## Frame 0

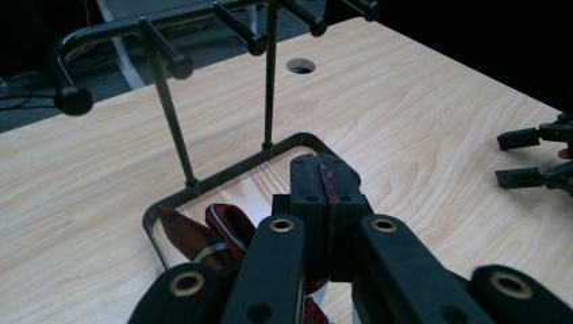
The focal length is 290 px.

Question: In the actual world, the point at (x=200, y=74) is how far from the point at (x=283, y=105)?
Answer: 147 millimeters

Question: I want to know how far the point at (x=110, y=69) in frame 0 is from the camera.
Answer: 1569 millimeters

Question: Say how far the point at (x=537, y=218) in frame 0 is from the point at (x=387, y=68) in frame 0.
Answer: 306 millimeters

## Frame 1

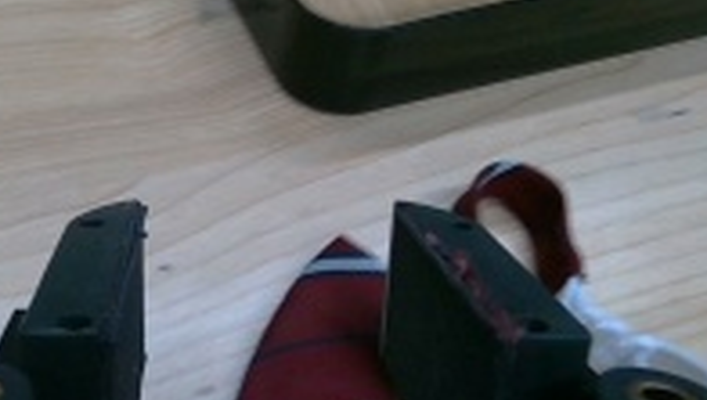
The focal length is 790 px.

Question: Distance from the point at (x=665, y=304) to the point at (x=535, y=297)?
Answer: 130 millimeters

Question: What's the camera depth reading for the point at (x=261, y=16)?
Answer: 213 millimeters

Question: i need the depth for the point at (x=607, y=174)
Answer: 223 millimeters

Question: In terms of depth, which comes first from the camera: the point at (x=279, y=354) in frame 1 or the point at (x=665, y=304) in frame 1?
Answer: The point at (x=279, y=354) in frame 1

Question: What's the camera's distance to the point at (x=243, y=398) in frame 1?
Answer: 160 millimeters

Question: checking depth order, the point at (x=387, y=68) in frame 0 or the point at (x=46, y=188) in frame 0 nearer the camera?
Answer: The point at (x=46, y=188) in frame 0

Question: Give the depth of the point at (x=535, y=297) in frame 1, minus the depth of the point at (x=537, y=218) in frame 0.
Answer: -229 millimeters

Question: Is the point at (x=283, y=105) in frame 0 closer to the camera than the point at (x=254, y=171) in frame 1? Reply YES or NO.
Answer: NO

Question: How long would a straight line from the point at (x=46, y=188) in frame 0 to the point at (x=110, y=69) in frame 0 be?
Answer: 1535 millimeters

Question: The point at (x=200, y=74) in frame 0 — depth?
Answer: 459 millimeters

